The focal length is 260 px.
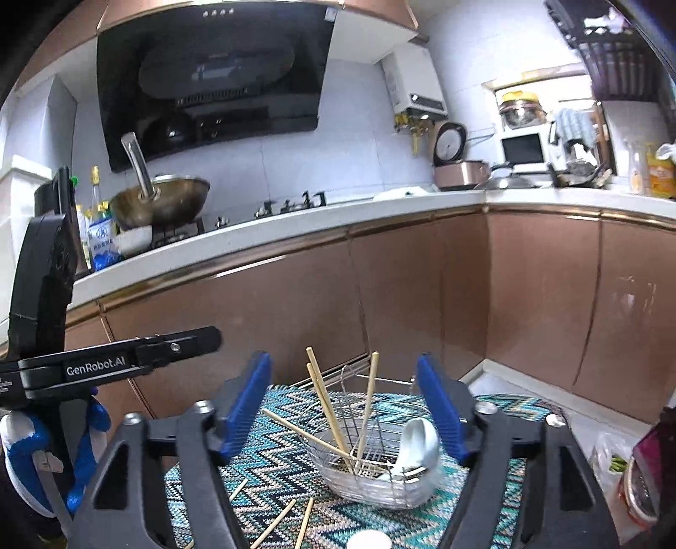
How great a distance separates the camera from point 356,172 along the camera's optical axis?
1.190 m

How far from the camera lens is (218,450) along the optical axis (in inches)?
2.52

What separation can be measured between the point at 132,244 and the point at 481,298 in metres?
1.132

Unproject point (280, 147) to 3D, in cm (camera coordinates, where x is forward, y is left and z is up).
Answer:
(99.5, 27.9, 61.5)

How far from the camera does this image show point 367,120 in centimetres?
116.2

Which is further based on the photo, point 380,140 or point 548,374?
point 380,140

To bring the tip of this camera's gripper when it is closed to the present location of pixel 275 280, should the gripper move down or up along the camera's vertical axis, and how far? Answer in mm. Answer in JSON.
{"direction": "up", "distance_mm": 53}

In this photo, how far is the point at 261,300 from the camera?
515mm

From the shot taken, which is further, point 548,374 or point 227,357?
point 548,374

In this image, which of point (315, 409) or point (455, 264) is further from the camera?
point (455, 264)

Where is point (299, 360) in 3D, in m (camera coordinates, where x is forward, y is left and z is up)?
(0.586, 0.104, -0.167)

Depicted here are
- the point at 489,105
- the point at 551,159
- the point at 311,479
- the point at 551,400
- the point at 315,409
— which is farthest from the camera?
the point at 489,105

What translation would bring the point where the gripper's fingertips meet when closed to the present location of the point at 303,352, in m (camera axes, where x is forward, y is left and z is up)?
(0.456, 0.096, -0.111)

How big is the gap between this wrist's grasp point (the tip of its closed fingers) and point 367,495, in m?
0.229

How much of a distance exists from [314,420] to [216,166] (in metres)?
0.987

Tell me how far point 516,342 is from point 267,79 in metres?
1.398

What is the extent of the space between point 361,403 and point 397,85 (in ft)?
4.916

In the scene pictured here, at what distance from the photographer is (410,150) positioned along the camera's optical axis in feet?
4.318

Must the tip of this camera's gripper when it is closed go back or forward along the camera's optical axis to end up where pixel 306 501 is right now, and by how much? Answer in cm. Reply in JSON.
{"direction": "forward", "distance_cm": 13.0}

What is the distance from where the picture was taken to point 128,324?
379 millimetres

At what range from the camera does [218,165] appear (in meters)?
0.890

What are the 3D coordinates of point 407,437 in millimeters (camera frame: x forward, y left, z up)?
(243, -68, -161)

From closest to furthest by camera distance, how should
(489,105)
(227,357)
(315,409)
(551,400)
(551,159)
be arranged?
(315,409)
(227,357)
(551,400)
(551,159)
(489,105)

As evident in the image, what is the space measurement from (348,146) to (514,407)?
1.233m

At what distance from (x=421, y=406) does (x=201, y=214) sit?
999 mm

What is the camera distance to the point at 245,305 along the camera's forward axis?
0.500 metres

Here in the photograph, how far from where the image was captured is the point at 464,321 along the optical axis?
2.893 feet
